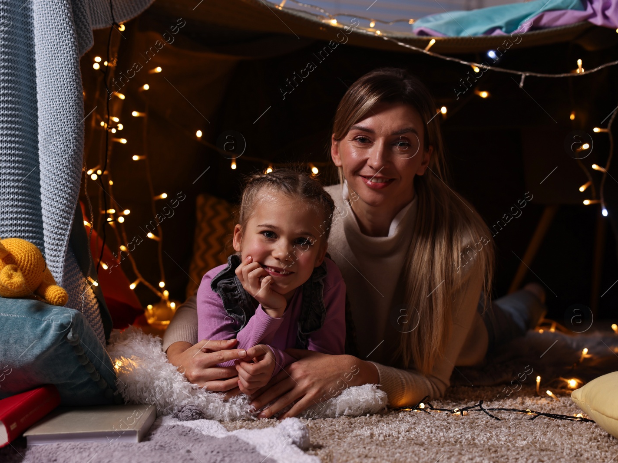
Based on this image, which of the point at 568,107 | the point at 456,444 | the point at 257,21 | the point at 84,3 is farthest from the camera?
the point at 568,107

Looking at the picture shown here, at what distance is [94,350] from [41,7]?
646 millimetres

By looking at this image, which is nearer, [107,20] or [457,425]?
[457,425]

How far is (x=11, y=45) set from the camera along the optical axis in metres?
0.97

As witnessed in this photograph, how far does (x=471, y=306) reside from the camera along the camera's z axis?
1206mm

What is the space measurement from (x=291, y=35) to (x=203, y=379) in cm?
104

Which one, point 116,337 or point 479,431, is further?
point 116,337

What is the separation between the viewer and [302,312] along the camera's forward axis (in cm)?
103

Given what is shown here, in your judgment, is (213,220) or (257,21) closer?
(257,21)

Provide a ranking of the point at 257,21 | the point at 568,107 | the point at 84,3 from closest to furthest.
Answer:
1. the point at 84,3
2. the point at 257,21
3. the point at 568,107

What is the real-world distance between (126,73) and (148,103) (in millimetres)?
162

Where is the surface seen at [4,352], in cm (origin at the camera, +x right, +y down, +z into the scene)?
(-47, 19, 79)

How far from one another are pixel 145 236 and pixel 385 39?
3.14ft

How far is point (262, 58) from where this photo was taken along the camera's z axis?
169 cm

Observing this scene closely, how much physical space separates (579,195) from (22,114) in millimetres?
1708

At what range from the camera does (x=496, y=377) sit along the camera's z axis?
1.30 meters

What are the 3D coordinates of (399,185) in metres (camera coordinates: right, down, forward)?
(0.21, -0.10, 1.16)

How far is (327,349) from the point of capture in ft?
3.40

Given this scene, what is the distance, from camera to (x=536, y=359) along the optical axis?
142cm

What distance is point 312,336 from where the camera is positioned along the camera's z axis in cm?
103

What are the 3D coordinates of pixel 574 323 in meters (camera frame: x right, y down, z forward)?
(1.02, 0.35, 1.95)

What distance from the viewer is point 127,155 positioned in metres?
1.62

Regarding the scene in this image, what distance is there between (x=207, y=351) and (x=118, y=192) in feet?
2.77
